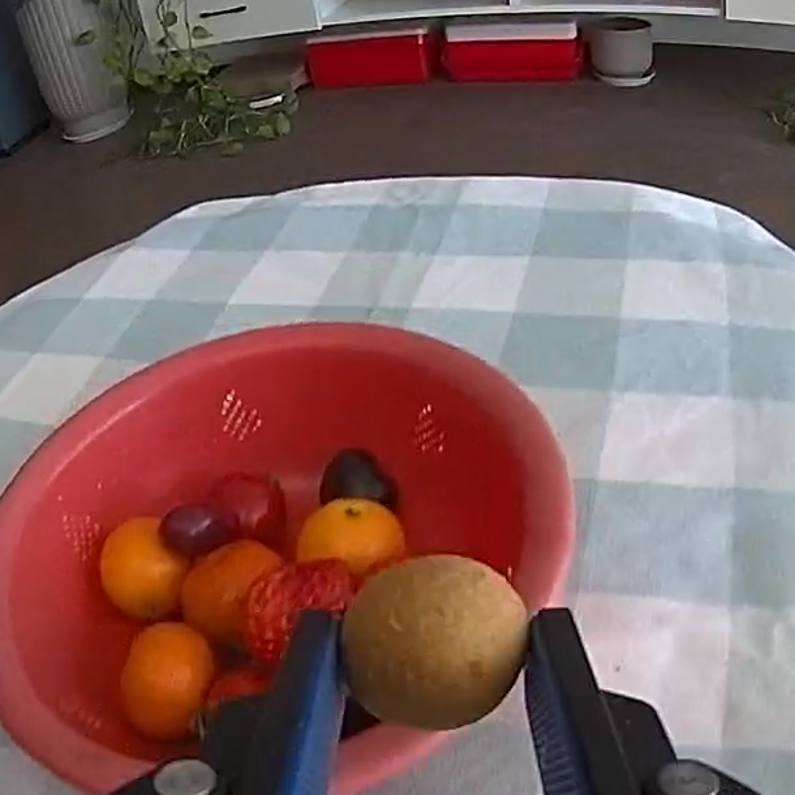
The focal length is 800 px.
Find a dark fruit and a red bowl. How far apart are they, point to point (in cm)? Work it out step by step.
Dark fruit: pixel (249, 499), depth ≈ 29.0 cm
Red bowl: pixel (279, 399), depth ≈ 31.5 cm
Difference across the image ≈ 3.9 cm
Depth difference = 31.5 - 29.0 = 2.5 cm
Total distance = √(difference across the image² + depth difference²) = √(3.9² + 2.5²) = 4.6 cm
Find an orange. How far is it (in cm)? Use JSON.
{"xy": [170, 664], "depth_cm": 22.9}
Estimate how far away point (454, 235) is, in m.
0.457
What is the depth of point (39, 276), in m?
1.577
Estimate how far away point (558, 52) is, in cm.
184.1
